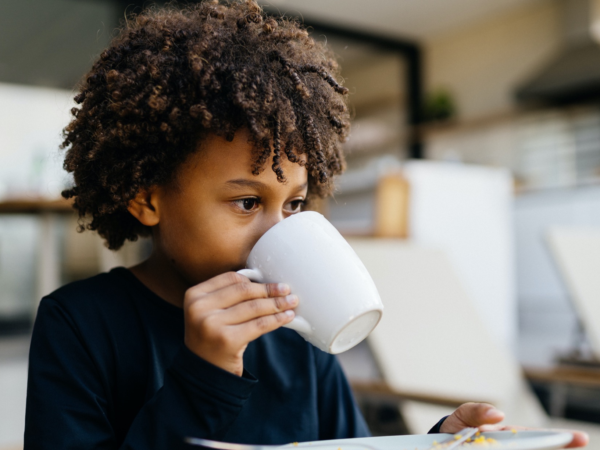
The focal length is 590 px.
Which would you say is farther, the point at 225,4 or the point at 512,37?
the point at 512,37

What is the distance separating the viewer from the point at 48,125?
491 centimetres

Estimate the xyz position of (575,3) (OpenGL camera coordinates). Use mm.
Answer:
(2588, 2076, -5583)

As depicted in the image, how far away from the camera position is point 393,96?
24.1 feet

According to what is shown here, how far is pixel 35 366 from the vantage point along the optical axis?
57 cm

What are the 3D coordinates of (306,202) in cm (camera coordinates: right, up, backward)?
(1, 3, -83)

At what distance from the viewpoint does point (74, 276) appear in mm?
4817

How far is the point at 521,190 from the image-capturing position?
5.08 meters

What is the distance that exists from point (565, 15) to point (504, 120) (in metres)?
1.12

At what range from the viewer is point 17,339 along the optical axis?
4.29m

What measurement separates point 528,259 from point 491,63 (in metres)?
2.58

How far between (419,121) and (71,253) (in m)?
4.30

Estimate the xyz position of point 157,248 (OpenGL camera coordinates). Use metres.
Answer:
(-0.18, -0.03, -0.72)

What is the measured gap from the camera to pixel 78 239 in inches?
193

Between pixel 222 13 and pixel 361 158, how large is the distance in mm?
7164

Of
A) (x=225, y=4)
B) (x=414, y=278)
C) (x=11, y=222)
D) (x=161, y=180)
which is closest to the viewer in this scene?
(x=161, y=180)

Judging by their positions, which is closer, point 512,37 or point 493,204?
point 493,204

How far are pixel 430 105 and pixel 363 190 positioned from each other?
3.30m

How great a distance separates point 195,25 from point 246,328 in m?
0.37

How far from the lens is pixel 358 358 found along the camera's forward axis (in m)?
3.25

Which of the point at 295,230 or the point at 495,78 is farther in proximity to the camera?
the point at 495,78

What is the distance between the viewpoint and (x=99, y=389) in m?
0.59

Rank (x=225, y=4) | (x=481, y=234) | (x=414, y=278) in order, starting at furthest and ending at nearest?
(x=481, y=234) > (x=414, y=278) > (x=225, y=4)
